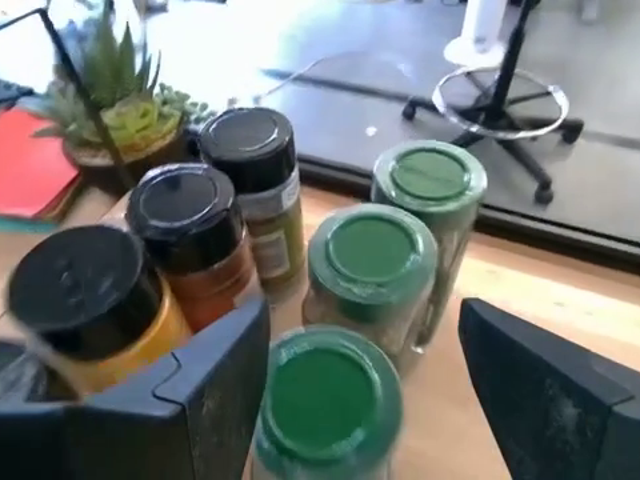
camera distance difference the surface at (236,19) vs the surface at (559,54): 0.46 metres
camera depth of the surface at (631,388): 0.06 metres
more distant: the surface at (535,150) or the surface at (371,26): The surface at (371,26)
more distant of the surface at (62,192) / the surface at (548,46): The surface at (548,46)
